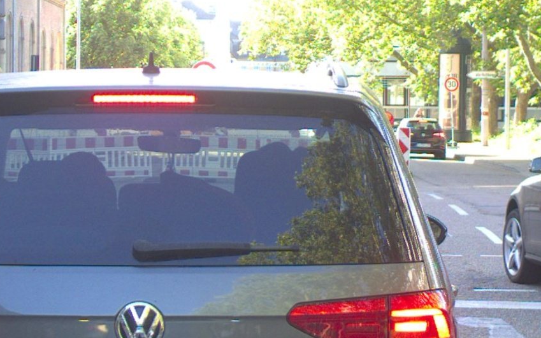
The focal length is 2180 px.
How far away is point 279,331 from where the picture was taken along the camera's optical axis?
5.33 metres

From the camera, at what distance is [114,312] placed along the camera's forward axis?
17.6 ft

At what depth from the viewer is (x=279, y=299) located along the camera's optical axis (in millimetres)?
5331

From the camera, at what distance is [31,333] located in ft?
17.5

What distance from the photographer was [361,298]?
5374 mm

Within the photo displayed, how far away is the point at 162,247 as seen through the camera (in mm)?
5340

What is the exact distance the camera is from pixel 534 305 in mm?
16874

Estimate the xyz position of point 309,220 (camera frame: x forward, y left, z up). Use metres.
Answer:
(5.49, -0.10, -0.13)

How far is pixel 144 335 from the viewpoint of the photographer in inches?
210

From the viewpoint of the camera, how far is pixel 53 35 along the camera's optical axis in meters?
78.9
